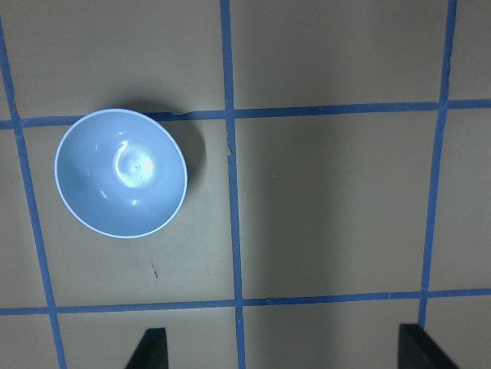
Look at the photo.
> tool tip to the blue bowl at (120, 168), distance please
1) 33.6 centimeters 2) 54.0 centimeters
1)
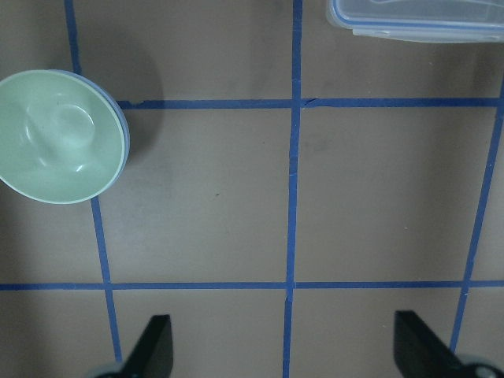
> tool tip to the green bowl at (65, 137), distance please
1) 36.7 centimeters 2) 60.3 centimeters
1)
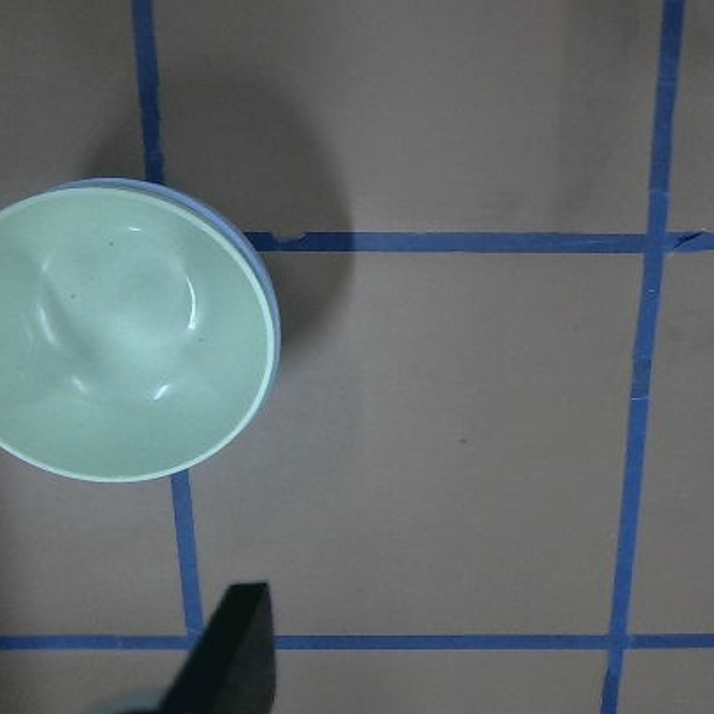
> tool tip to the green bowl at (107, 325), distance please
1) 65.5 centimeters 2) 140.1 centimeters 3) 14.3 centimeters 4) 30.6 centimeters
4)
